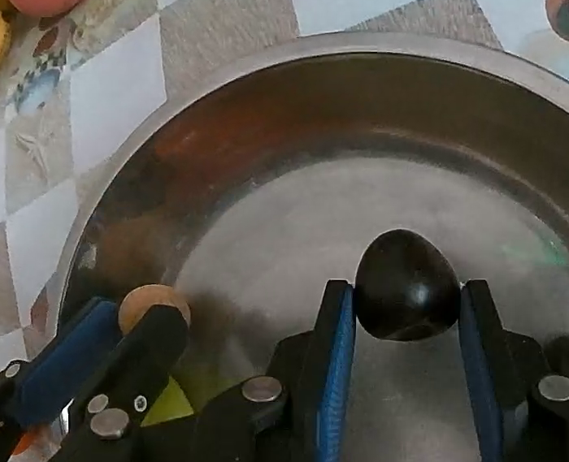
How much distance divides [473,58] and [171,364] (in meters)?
0.12

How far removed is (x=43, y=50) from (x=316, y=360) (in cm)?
27.0

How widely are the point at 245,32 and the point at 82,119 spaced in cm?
10.0

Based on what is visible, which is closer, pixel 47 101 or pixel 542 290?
pixel 542 290

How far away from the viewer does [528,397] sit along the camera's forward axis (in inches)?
2.92

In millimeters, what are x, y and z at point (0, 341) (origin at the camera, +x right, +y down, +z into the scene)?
(-168, 67, 252)

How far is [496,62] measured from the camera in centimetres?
11.6

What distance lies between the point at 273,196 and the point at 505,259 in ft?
0.27

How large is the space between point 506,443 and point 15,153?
0.930 feet

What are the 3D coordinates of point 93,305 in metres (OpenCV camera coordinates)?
(-0.070, 0.028, 0.172)

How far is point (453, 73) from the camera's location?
0.407 feet

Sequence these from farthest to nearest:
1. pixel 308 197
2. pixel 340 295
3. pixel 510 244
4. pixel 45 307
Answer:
1. pixel 45 307
2. pixel 308 197
3. pixel 510 244
4. pixel 340 295

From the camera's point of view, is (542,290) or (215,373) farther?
(215,373)

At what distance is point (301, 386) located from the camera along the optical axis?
8.7 centimetres

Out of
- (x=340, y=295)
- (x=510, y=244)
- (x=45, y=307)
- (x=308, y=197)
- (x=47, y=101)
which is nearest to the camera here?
(x=340, y=295)

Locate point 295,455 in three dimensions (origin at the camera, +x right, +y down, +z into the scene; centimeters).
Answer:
(0.0, 3.5, 7.3)

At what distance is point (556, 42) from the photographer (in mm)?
136

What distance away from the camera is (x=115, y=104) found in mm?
225

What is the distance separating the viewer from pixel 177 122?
0.538 ft

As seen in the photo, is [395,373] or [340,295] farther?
[395,373]

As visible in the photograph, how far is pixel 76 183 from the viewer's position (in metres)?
0.23

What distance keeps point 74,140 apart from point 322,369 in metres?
0.20

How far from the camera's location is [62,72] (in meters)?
0.25
